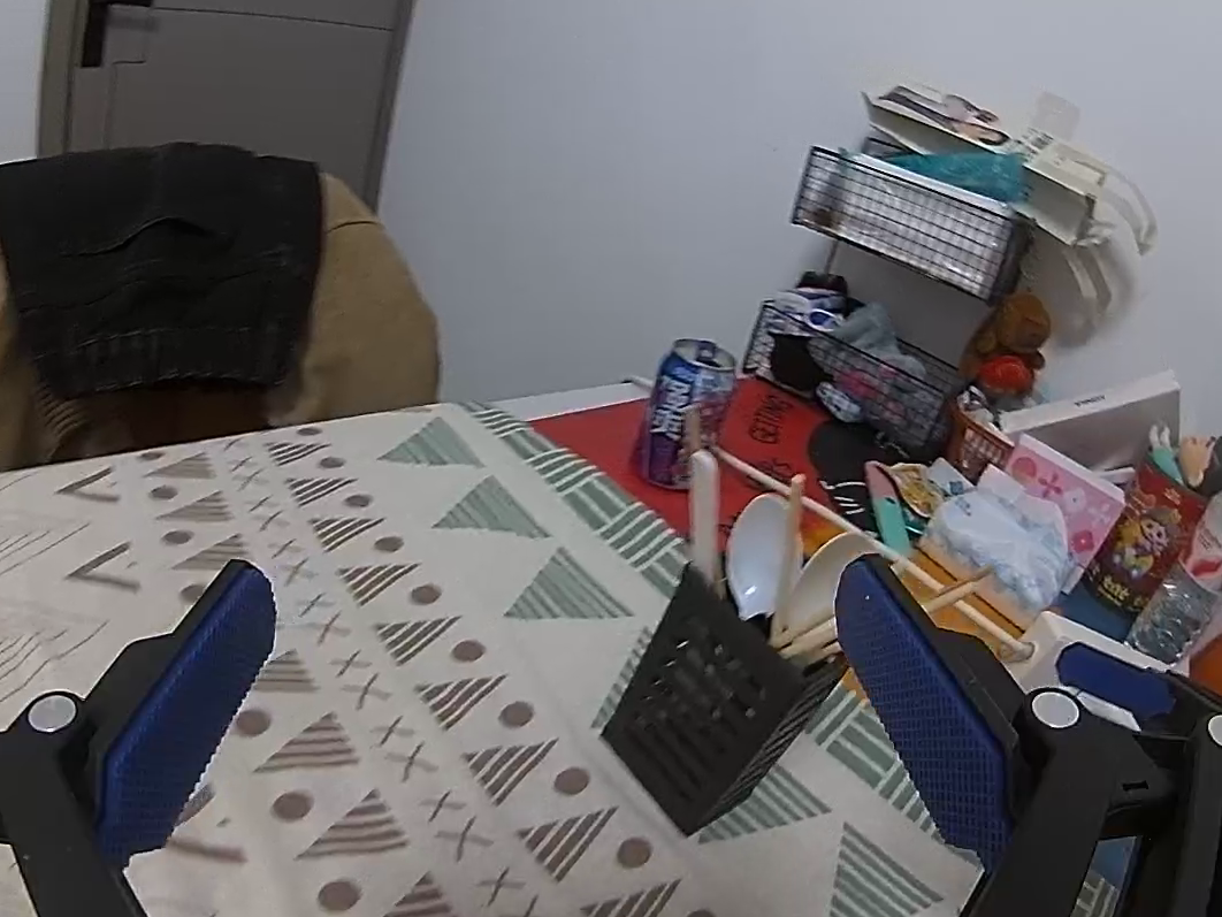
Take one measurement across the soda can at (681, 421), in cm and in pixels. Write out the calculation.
Physical span ≈ 12.3 cm
Endpoints: (660, 485), (709, 340)
Apparent span = √((709 - 660)² + (485 - 340)²) = 153 px
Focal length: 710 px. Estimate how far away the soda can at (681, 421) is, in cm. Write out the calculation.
Distance = focal length × physical span / apparent span = 710 × 12.3 / 153 = 57.1 cm
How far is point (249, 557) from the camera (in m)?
0.379
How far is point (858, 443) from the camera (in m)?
0.734
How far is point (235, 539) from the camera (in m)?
0.389
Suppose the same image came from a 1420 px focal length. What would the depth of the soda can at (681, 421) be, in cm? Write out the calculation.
Distance = focal length × physical span / apparent span = 1420 × 12.3 / 153 = 114.2 cm
